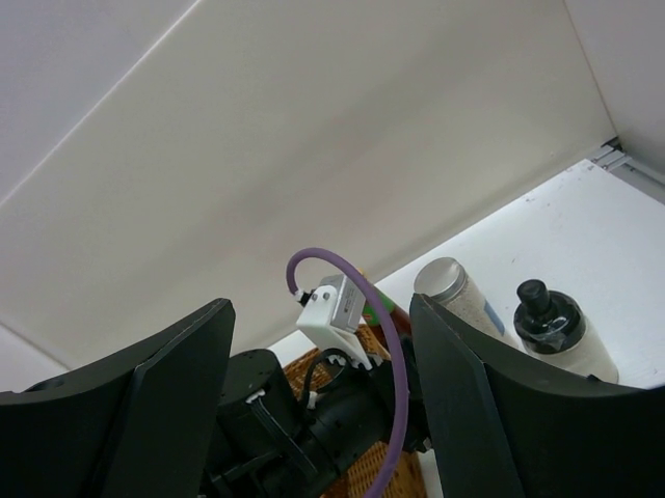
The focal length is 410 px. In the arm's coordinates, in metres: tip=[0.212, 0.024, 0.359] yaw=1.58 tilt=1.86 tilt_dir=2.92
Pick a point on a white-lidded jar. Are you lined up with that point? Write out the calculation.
White-lidded jar: pixel (444, 280)
Where the gripper would land if lowered straight down: below the image
Error right in the image ≈ 0.006 m
Error up in the image ≈ 0.242 m
Image right, in the arm's axes = (cos(yaw), sin(yaw)) = (cos(1.58), sin(1.58)) = (-0.009, 1.000)
Image up, in the arm's axes = (-sin(yaw), cos(yaw)) = (-1.000, -0.009)
Move = error right × image right + error up × image up = 0.006 × (-0.009, 1.000) + 0.242 × (-1.000, -0.009) = (-0.242, 0.004) m
Goal = tip + move = (0.212, 0.024) + (-0.242, 0.004) = (-0.030, 0.028) m
Length of the move = √((-0.242)² + 0.004²) = 0.242 m
Lined up (within 0.02 m)? 0.242 ≥ 0.02, so no
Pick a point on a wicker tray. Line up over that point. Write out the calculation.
Wicker tray: pixel (407, 482)
Where the gripper would land if lowered straight down: below the image
Error right in the image ≈ -0.125 m
Error up in the image ≈ 0.118 m
Image right, in the arm's axes = (cos(yaw), sin(yaw)) = (cos(1.58), sin(1.58)) = (-0.009, 1.000)
Image up, in the arm's axes = (-sin(yaw), cos(yaw)) = (-1.000, -0.009)
Move = error right × image right + error up × image up = -0.125 × (-0.009, 1.000) + 0.118 × (-1.000, -0.009) = (-0.117, -0.126) m
Goal = tip + move = (0.212, 0.024) + (-0.117, -0.126) = (0.095, -0.102) m
Length of the move = √((-0.117)² + (-0.126)²) = 0.172 m
Lined up to begin with (within 0.02 m)? 0.172 ≥ 0.02, so no
